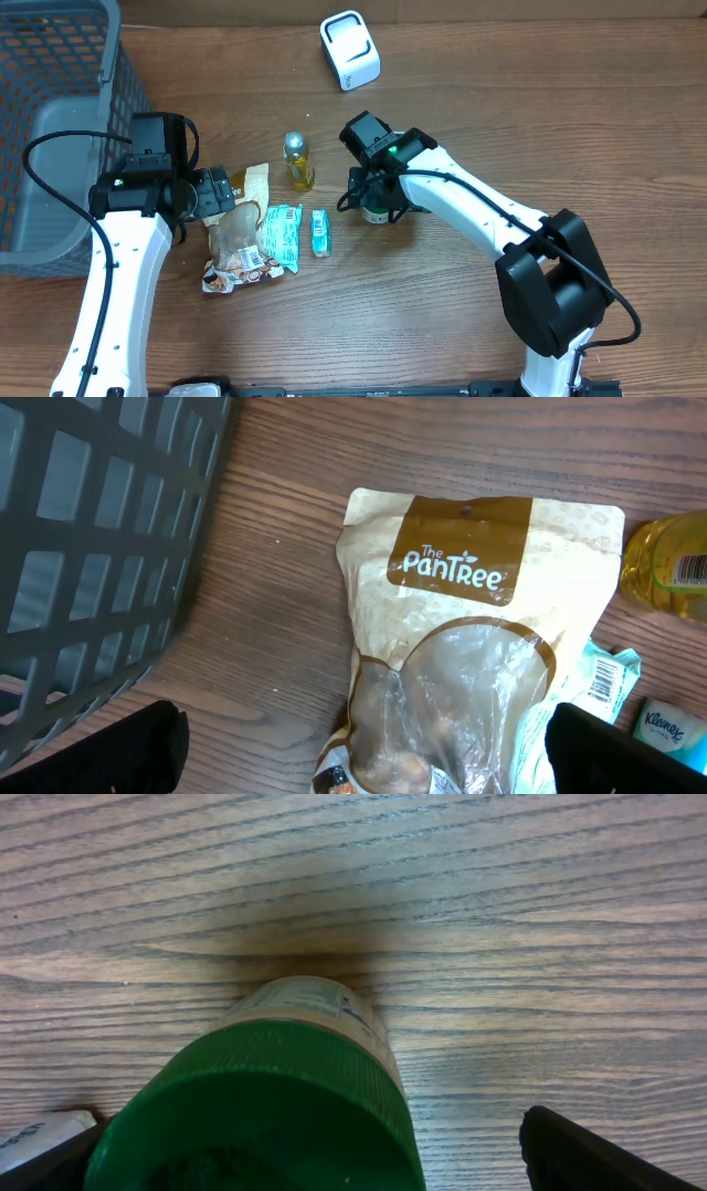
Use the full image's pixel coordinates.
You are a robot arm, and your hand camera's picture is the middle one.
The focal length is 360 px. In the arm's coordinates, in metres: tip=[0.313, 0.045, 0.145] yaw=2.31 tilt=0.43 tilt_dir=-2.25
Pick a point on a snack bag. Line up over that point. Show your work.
Snack bag: at (476, 618)
Spot straight below the gripper: (366, 648)
Gap right in the picture ≈ 0.060 m
Gap up in the picture ≈ 0.020 m
Picture right, in the arm's axes = (cos(yaw), sin(yaw)) = (cos(2.31), sin(2.31)) = (-0.674, 0.739)
Picture up, in the arm's axes = (-sin(yaw), cos(yaw)) = (-0.739, -0.674)
Move = gap right * picture right + gap up * picture up = 0.060 * (-0.674, 0.739) + 0.020 * (-0.739, -0.674) = (-0.055, 0.031) m
Goal = tip + move = (0.313, 0.045) + (-0.055, 0.031) = (0.258, 0.076) m
Length of the move = sqrt((-0.055)^2 + 0.031^2) = 0.063 m
Lined up before the move (within 0.02 m)? 0.063 >= 0.02, so no
